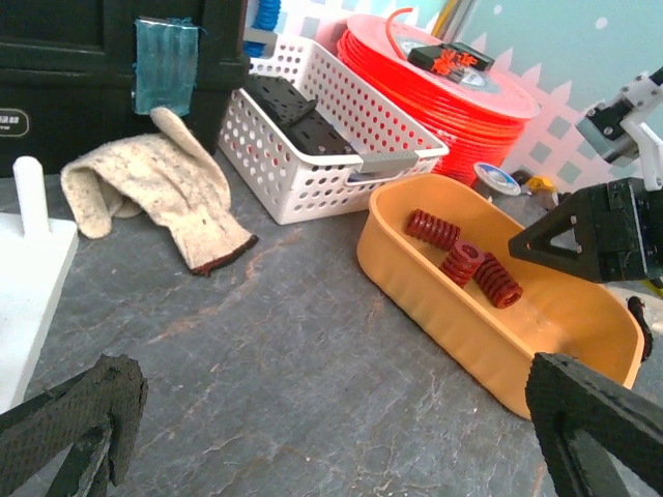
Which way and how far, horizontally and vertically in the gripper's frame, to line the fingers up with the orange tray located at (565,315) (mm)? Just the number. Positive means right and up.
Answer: [+223, -157]
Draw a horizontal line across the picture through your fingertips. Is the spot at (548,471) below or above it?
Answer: below
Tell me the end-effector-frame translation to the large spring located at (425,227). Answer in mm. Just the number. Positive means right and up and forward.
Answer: [+89, -90, +331]
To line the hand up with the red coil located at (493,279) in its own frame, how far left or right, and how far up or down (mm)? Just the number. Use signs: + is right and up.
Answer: [+151, -125]
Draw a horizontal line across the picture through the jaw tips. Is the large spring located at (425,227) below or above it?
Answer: above
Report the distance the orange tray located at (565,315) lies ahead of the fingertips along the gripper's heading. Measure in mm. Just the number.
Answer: 265
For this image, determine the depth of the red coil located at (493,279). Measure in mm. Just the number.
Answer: 401
